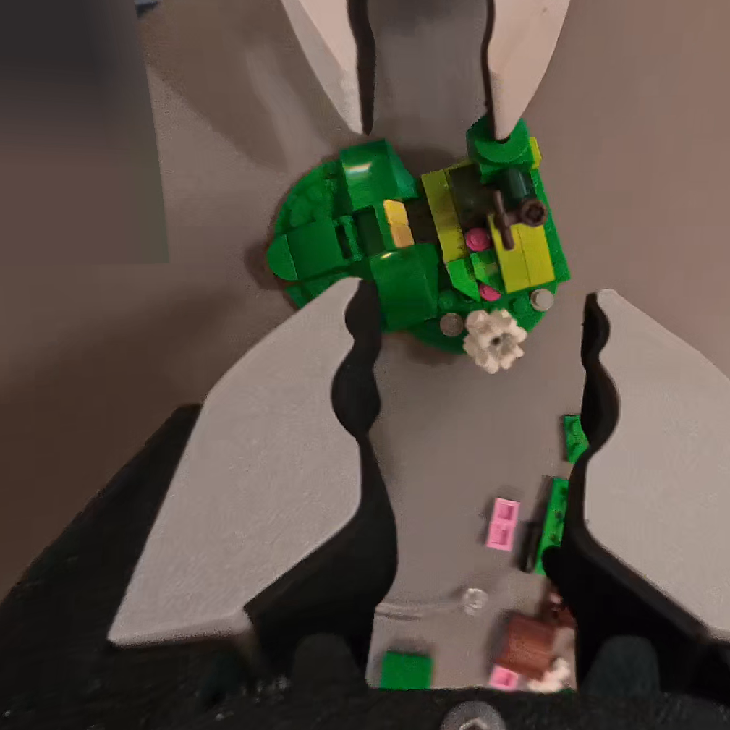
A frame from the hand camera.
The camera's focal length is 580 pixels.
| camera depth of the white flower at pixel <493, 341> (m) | 0.177 |
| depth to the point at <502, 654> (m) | 0.192 |
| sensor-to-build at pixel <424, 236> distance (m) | 0.196 |
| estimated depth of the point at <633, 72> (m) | 0.191 |
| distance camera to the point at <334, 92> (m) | 0.159 |
